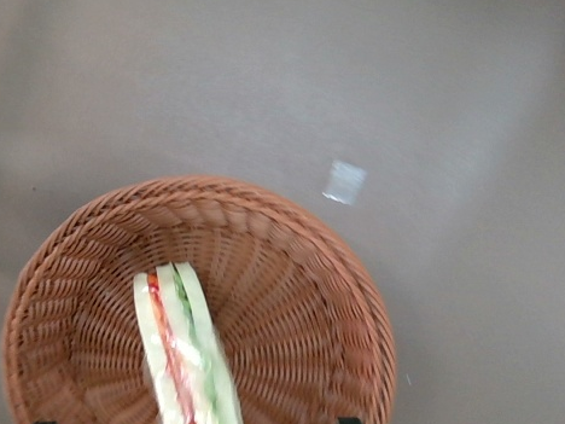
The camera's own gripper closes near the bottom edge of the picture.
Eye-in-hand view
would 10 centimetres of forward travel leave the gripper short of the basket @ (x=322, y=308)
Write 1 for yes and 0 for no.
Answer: 1
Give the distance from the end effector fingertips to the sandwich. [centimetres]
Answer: about 14.7 centimetres
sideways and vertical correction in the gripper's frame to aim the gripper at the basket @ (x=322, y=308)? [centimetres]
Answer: 9.0 centimetres right and 2.8 centimetres down
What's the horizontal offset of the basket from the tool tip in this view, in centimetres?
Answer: 9.0 centimetres right
